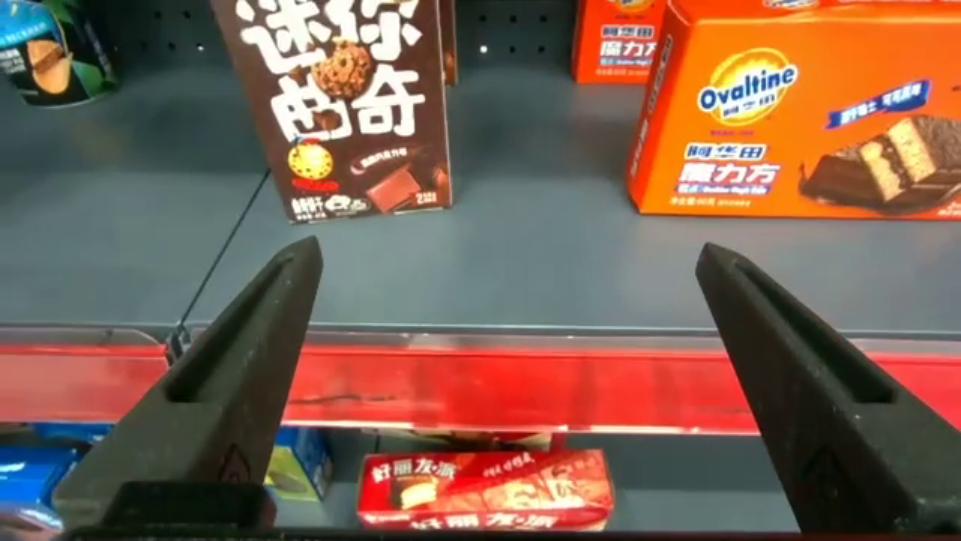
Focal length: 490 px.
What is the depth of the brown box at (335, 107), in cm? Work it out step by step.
True size ~ 8.8 cm
Endpoints: (250, 111), (445, 102)
Size in pixels = sqrt((445 - 250)**2 + (111 - 102)**2) = 195 px
Distance = focal length * true size / size in pixels = 490 * 8.8 / 195 = 22.1 cm
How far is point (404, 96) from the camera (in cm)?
22.7
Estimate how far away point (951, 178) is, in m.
0.249
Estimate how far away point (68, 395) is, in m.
0.234
